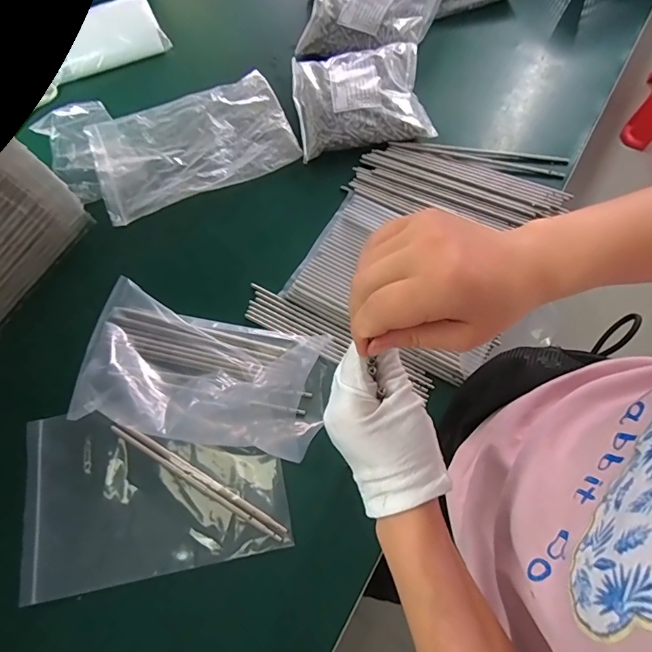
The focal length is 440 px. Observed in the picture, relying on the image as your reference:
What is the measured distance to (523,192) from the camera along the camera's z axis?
58.9 centimetres

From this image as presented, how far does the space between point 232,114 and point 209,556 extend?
0.608 metres

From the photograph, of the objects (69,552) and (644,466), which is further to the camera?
(69,552)

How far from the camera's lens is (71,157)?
0.637 metres

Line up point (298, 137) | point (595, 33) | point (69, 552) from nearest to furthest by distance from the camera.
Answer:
point (69, 552) < point (298, 137) < point (595, 33)

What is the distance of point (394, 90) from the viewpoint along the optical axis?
62.3cm

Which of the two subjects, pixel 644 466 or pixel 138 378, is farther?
pixel 138 378

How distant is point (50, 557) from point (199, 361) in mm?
263

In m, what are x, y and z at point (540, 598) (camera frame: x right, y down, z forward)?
(0.117, 0.148, 0.237)

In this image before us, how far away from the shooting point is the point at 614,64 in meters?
0.684

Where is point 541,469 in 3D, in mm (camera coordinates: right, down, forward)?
(152, 102, 307)

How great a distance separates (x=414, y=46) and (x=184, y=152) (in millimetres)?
385

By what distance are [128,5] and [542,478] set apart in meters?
0.879

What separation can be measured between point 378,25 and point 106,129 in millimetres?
443

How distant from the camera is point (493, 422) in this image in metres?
0.409

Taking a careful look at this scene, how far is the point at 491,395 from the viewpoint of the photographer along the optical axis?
433mm

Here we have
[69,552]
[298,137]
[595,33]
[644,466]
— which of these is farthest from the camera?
[595,33]

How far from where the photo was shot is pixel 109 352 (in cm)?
54.0

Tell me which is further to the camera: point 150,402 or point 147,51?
point 147,51

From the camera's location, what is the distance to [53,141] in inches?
25.02

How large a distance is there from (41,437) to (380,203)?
1.709ft

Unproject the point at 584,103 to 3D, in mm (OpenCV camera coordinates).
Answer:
(389, -335, 655)

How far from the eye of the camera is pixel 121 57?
707mm
